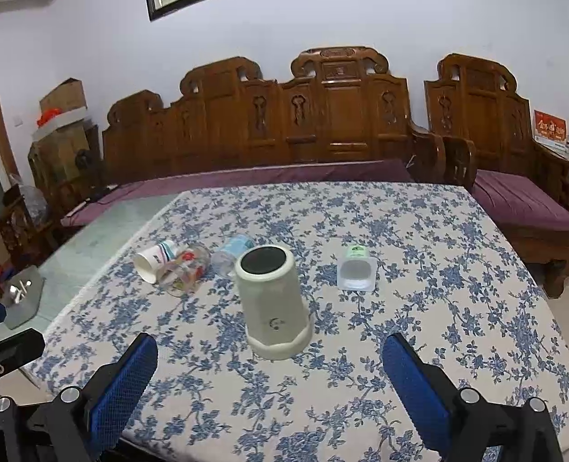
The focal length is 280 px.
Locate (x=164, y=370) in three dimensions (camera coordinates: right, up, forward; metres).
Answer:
(-0.172, -0.198, 0.337)

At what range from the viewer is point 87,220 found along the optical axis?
1.29 metres

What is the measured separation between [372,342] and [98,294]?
563mm

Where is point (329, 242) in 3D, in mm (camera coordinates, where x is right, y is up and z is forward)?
(95, -24, 575)

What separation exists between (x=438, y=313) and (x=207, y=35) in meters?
1.82

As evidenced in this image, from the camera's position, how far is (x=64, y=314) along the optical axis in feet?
1.50

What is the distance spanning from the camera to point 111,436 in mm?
58

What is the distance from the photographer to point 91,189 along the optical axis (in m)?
1.73

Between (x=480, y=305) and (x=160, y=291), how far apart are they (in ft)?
1.92

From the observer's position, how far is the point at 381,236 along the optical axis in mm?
577

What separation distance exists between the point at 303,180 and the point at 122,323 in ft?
3.25

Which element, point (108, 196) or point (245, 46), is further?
point (108, 196)

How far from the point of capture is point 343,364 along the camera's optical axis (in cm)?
32.3

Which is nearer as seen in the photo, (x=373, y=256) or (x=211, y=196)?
(x=373, y=256)

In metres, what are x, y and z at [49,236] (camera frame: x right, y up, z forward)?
(-1.678, 0.014, 1.475)

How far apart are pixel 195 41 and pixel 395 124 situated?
1.30 metres

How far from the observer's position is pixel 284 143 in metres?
1.51

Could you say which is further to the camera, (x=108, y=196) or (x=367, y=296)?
(x=108, y=196)

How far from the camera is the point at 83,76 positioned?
63.32 inches

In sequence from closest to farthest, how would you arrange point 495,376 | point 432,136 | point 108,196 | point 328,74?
1. point 495,376
2. point 432,136
3. point 328,74
4. point 108,196

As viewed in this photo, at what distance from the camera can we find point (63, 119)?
1467 mm

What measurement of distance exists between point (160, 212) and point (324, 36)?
50.21 inches

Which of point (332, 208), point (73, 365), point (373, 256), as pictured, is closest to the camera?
point (73, 365)
